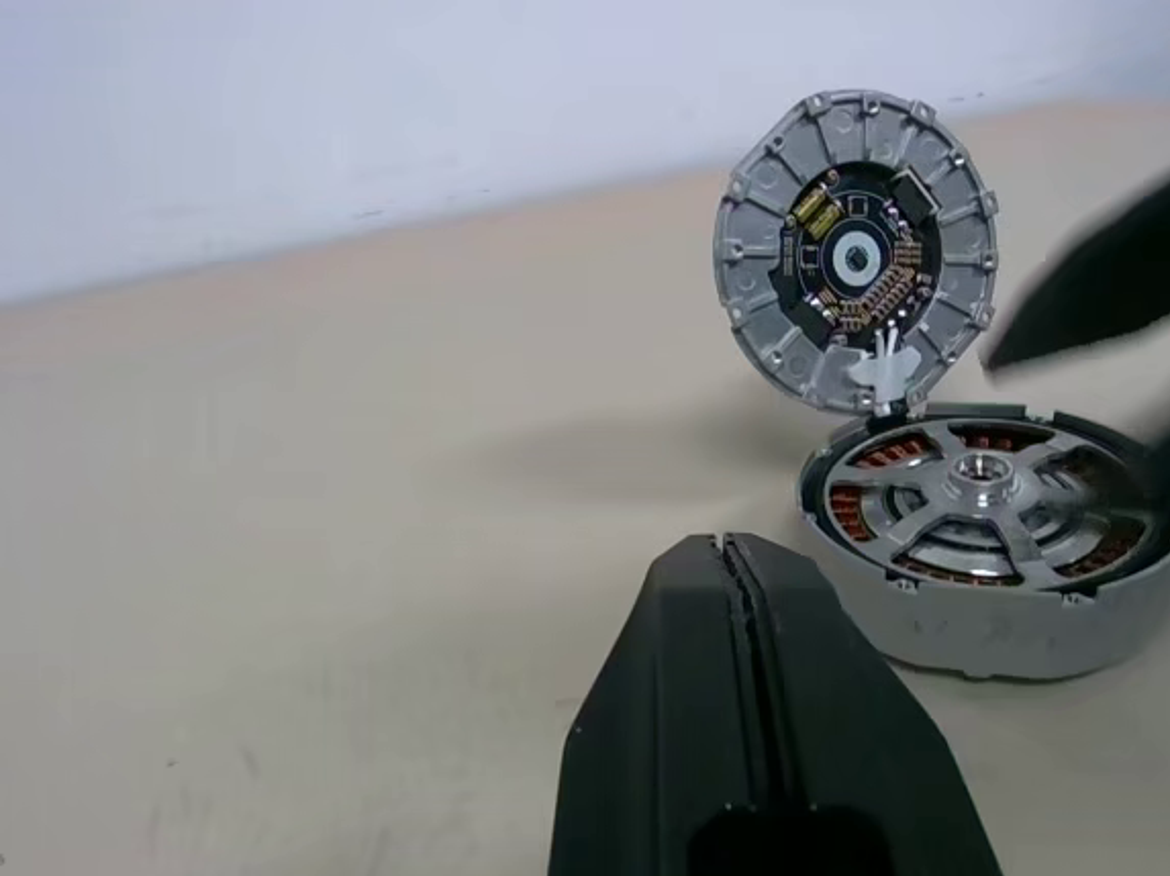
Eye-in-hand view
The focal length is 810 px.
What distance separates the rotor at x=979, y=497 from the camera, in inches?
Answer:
Depth: 8.3 in.
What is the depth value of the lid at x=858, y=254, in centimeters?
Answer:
23.4 cm or so.
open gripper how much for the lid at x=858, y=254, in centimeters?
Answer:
It's about 8.8 cm across.
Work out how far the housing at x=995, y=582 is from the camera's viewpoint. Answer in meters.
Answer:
I'd estimate 0.182 m.
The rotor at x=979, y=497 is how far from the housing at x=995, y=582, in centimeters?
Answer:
I'd say 3.5 cm.
